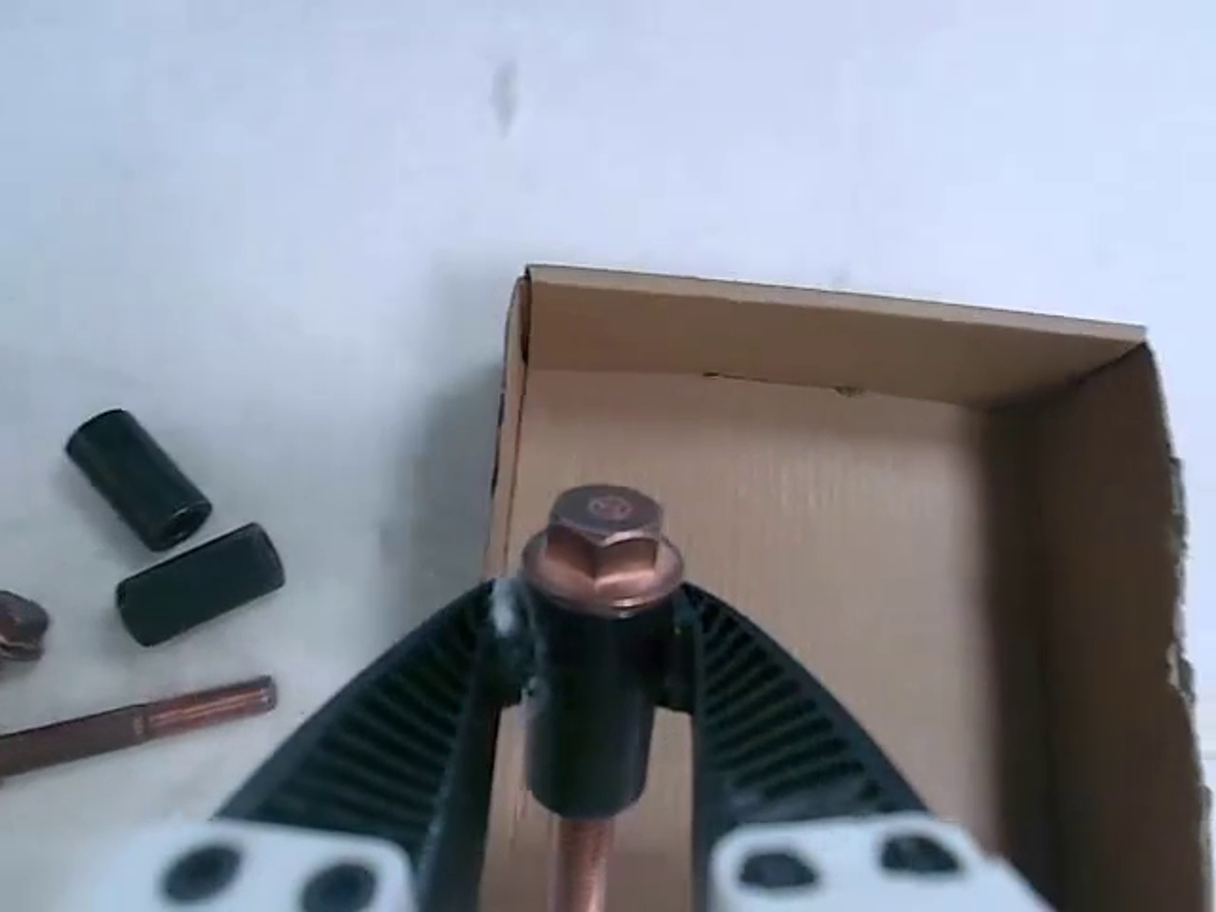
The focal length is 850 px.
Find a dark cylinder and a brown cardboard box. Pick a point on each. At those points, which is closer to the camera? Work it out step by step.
Dark cylinder: pixel (124, 464), depth ≈ 21.1 cm
Brown cardboard box: pixel (931, 489), depth ≈ 24.3 cm
Depths: 21.1 < 24.3
Answer: dark cylinder
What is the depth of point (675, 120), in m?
0.268
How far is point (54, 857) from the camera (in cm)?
20.2
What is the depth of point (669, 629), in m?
0.119
